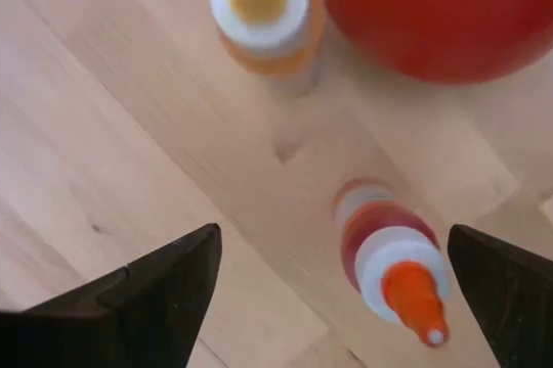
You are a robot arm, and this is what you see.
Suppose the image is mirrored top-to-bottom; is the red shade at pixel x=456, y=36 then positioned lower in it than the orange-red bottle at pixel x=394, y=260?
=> yes
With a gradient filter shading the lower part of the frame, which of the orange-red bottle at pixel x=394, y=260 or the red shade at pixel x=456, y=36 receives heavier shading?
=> the orange-red bottle
